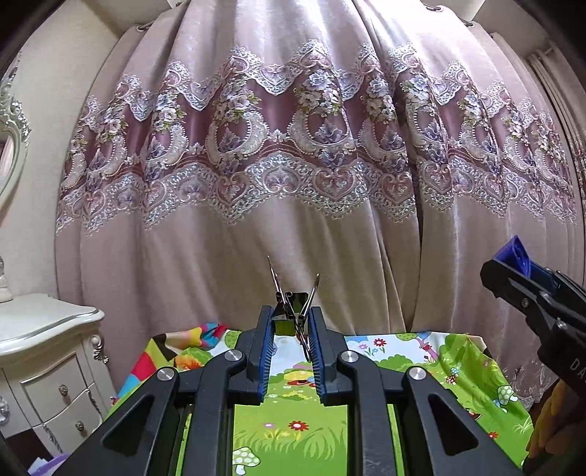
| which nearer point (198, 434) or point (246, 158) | point (198, 434) |
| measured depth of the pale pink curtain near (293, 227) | 66.1 centimeters |
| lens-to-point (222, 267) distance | 69.3 centimeters |
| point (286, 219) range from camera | 65.4 centimeters |
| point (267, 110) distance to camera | 61.0 centimeters |
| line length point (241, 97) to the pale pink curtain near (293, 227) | 45.0 centimeters |
